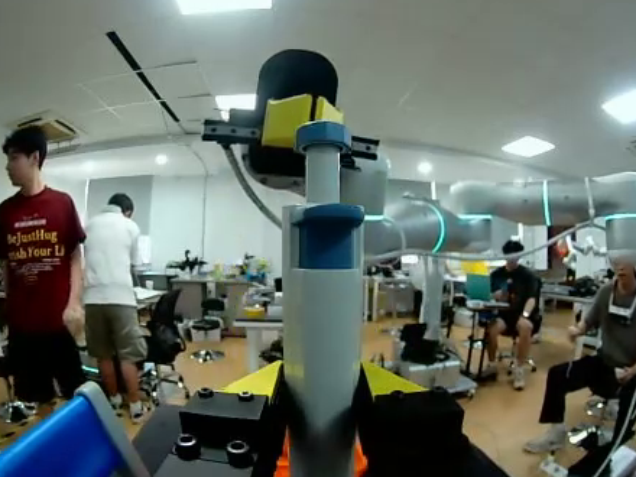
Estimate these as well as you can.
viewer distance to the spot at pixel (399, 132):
3.66 m.
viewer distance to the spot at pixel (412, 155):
4.20 m.
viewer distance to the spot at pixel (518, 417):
1.57 m.
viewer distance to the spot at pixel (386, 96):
2.75 m.
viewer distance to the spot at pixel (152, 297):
2.18 m.
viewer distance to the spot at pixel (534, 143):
3.28 m.
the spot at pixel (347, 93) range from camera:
2.74 m.
